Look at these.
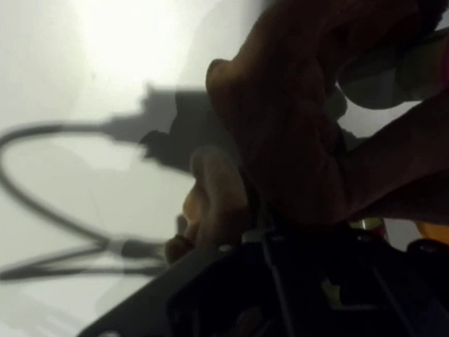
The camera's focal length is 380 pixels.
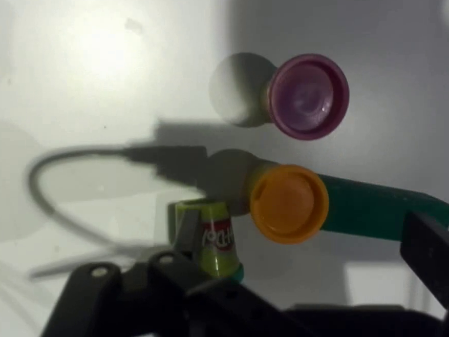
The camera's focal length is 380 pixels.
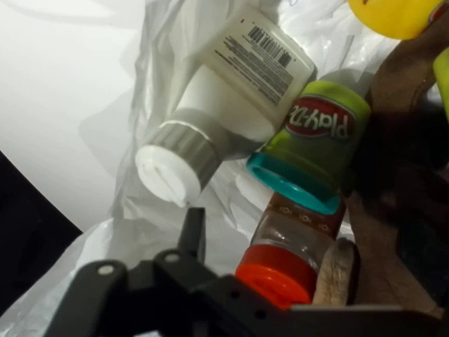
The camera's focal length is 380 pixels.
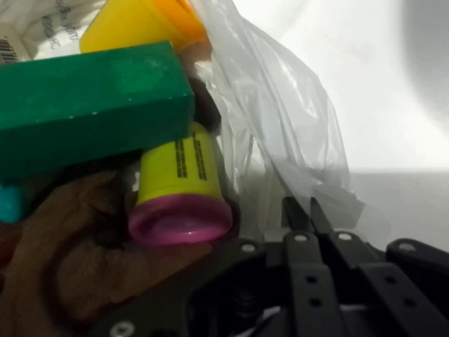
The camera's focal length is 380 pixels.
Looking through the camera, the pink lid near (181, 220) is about 18 centimeters away.
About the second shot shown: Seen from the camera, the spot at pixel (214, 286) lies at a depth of 9 centimeters.
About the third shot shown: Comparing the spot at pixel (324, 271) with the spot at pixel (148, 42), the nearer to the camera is the spot at pixel (148, 42).
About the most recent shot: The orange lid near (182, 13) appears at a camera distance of 17 centimeters.
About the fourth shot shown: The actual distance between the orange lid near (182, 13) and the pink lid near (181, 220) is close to 10 centimeters.
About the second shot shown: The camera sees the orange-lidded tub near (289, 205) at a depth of 24 centimeters.
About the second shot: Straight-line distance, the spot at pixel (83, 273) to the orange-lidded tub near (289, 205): 16 centimeters.
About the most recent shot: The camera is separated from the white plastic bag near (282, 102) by 19 centimeters.
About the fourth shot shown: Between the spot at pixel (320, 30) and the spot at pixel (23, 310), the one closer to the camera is the spot at pixel (23, 310).
